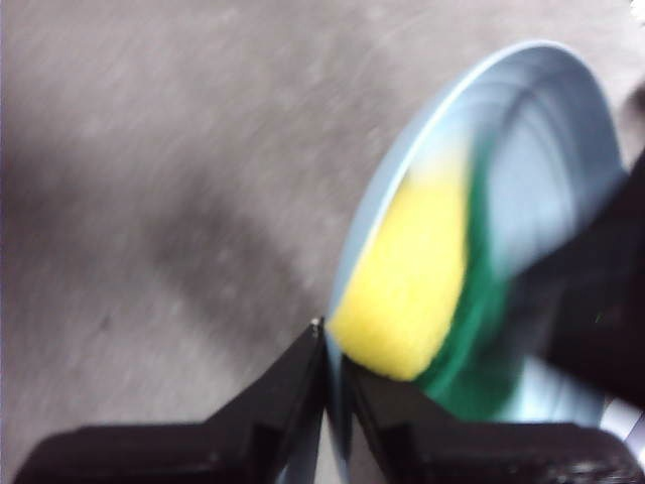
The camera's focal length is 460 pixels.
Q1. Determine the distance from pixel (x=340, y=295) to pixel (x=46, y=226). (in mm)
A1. That's roughly 190 mm.

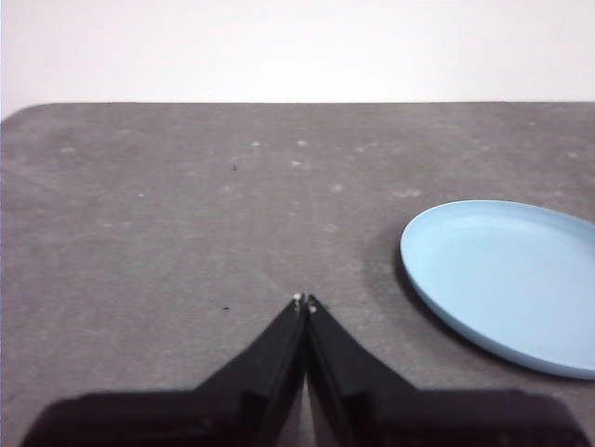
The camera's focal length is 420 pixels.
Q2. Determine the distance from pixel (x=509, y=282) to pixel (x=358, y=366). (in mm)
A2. That's roughly 291 mm.

